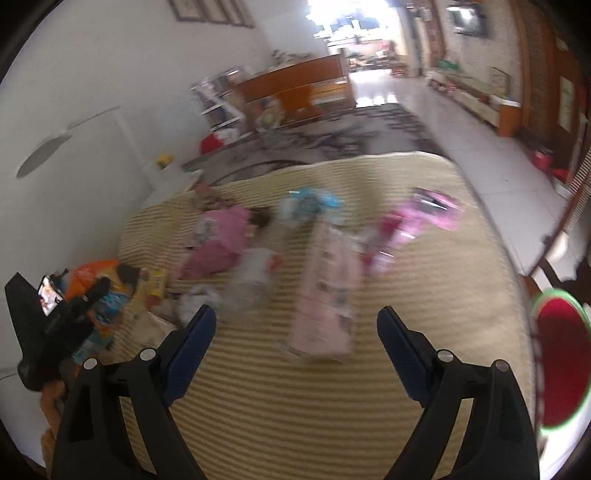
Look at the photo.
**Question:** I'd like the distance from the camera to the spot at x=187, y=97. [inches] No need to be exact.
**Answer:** 35 in

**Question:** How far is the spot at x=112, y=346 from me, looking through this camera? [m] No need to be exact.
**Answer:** 0.32 m

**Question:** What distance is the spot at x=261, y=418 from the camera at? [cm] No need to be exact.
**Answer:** 19 cm

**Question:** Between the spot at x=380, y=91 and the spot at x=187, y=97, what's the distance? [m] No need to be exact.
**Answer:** 3.20 m

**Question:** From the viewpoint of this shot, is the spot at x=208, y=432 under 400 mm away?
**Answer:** yes

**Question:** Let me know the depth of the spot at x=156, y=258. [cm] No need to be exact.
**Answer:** 42 cm

